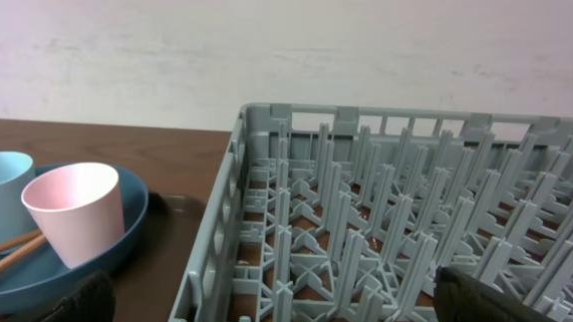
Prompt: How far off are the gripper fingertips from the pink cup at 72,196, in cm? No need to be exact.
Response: about 28 centimeters

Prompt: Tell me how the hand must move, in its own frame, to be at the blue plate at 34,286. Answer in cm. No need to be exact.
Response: left 17 centimeters, then down 10 centimeters, then forward 11 centimeters

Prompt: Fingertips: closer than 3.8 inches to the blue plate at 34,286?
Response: nope

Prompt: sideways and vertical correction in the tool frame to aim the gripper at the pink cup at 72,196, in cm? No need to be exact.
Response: left 19 centimeters, then down 7 centimeters

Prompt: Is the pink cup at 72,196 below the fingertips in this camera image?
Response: nope

